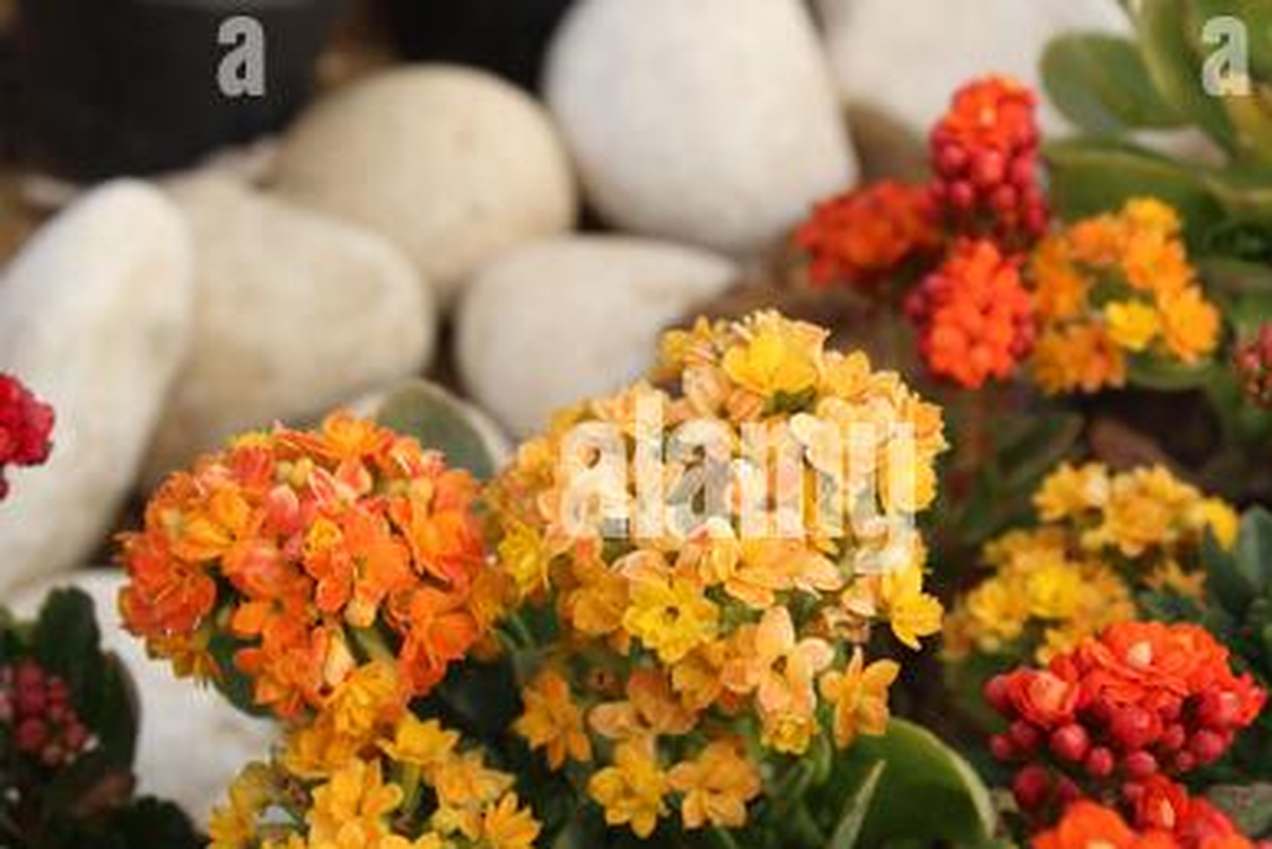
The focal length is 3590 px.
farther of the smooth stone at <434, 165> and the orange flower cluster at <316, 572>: smooth stone
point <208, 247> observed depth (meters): 0.923
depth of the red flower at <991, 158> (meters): 0.725
